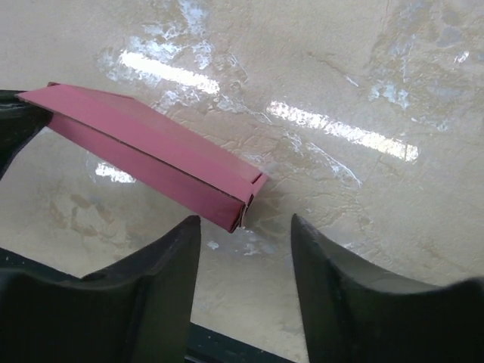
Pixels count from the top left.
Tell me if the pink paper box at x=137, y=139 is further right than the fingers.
no
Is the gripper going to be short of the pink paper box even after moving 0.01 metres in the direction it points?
yes
